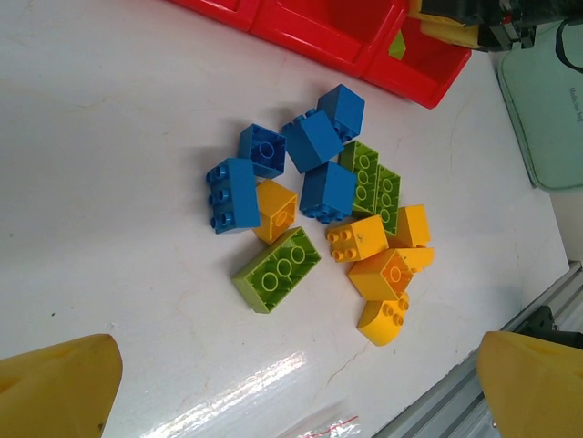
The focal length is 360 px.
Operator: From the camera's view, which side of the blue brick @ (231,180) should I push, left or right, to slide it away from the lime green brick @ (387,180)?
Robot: right
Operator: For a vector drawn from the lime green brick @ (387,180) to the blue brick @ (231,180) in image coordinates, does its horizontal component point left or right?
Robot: left
